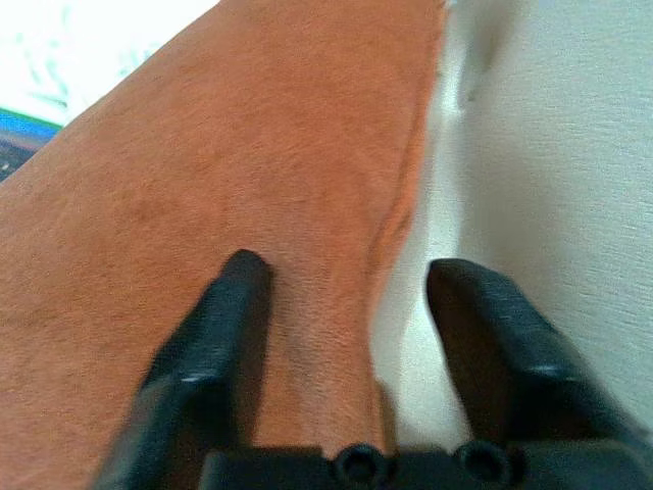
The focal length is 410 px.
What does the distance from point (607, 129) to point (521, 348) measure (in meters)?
0.102

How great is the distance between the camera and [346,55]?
0.170 m

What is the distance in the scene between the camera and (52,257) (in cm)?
11.0

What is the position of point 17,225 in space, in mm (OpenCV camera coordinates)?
(-89, -5, 117)

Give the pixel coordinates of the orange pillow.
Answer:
(235, 185)

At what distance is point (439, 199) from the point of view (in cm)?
18.7

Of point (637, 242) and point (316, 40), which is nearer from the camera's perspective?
point (637, 242)

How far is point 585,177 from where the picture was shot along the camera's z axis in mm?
131

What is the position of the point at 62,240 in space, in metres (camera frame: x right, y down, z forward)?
(-0.073, -0.001, 0.113)

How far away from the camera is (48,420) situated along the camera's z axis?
0.292 feet

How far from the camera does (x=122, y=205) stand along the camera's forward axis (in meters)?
0.117

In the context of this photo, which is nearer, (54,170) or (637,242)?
(637,242)

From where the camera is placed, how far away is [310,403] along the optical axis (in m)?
0.096

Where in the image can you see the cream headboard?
(551, 174)

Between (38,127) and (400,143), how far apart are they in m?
0.276

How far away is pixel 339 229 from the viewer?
0.120m

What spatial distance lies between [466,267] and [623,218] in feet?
0.162

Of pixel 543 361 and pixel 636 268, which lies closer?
pixel 543 361
